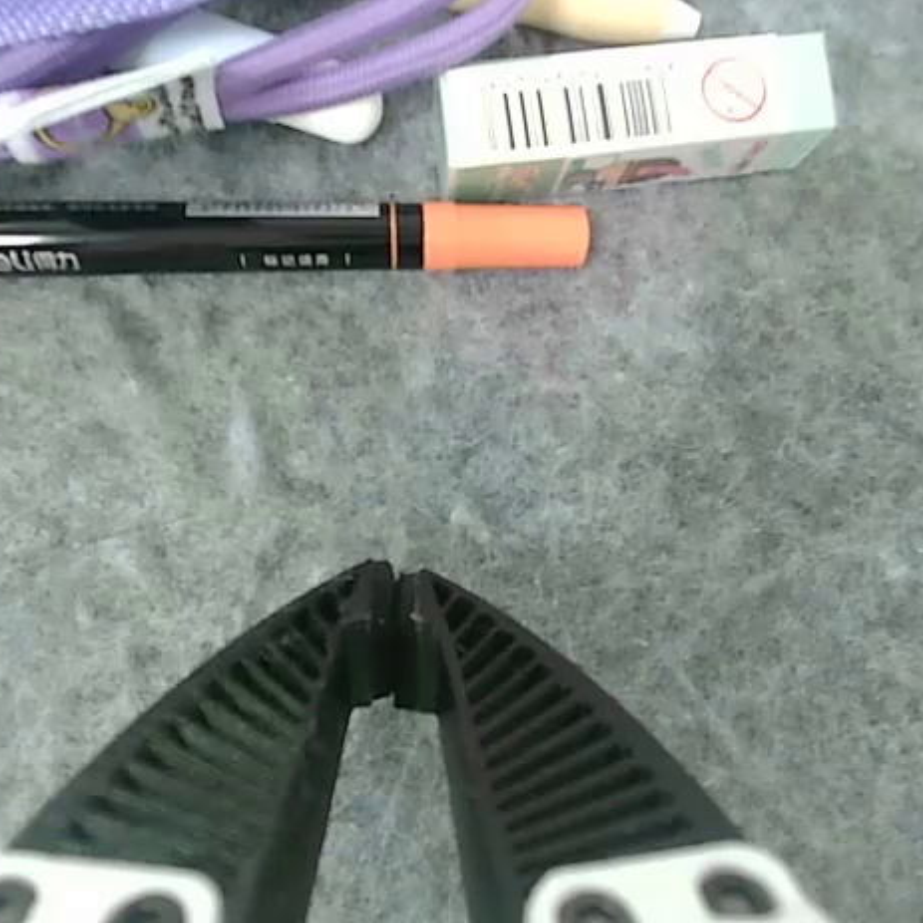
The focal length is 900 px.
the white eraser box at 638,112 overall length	62 mm
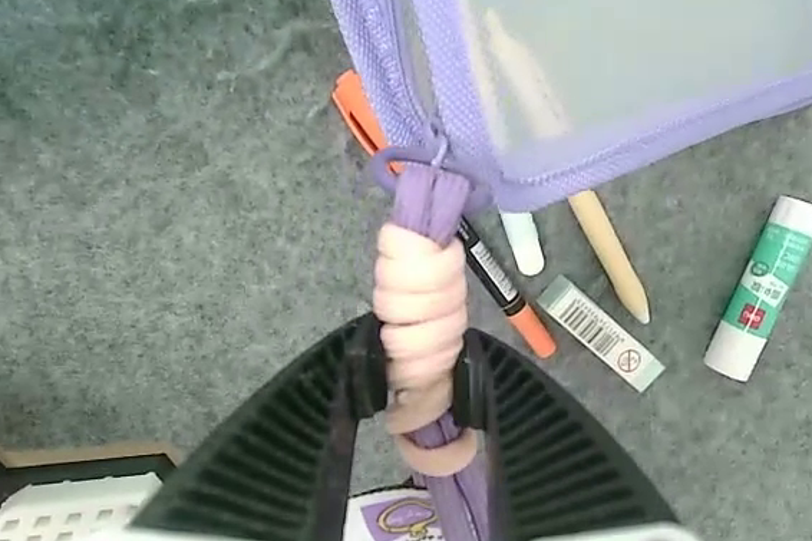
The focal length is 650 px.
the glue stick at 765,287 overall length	82 mm
